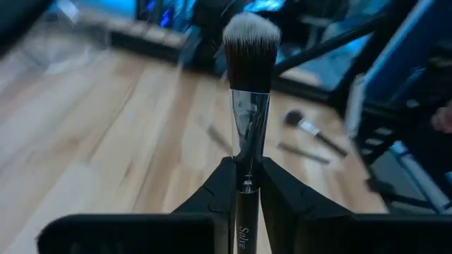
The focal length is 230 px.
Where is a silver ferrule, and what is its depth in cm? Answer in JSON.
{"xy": [250, 102], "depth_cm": 8.6}
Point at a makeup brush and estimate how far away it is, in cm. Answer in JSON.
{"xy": [295, 120], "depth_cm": 49.9}
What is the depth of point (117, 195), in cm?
28.1
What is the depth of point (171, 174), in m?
0.32
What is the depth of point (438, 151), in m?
1.92
